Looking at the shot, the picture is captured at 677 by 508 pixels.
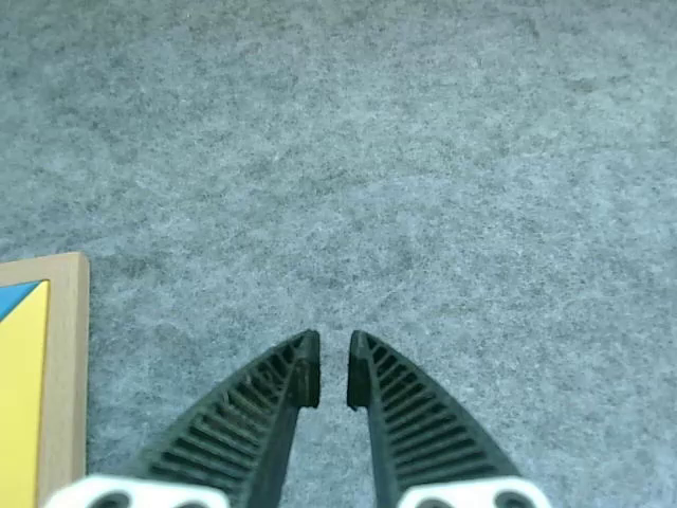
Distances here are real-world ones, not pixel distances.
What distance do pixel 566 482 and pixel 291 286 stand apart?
0.366 feet

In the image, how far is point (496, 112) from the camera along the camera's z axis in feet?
0.711

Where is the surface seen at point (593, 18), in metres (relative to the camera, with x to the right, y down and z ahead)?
(0.126, -0.121, 0.246)

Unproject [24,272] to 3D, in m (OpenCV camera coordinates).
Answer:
(-0.115, 0.006, 0.169)

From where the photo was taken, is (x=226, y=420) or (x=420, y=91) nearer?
(x=226, y=420)

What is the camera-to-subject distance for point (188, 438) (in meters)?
0.084

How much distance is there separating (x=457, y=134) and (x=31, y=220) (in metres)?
0.178

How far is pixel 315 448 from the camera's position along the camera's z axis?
154 mm

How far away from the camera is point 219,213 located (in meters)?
0.191

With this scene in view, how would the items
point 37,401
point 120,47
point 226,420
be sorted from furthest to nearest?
point 120,47, point 37,401, point 226,420

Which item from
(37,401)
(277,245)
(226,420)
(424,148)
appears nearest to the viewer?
(226,420)

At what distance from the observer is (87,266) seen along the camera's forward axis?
0.175 metres

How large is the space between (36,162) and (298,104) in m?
0.112

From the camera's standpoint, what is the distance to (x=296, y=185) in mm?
197

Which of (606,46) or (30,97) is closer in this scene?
(30,97)

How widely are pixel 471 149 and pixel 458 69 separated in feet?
0.158

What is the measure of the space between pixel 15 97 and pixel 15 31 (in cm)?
4.6

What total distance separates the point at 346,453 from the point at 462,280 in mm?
74

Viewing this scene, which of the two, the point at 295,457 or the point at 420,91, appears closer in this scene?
the point at 295,457

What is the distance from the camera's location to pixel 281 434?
0.306 ft

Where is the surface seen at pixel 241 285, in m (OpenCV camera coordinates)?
(-0.040, 0.011, 0.178)

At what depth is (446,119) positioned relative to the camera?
8.45 inches

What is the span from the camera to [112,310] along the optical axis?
0.172m
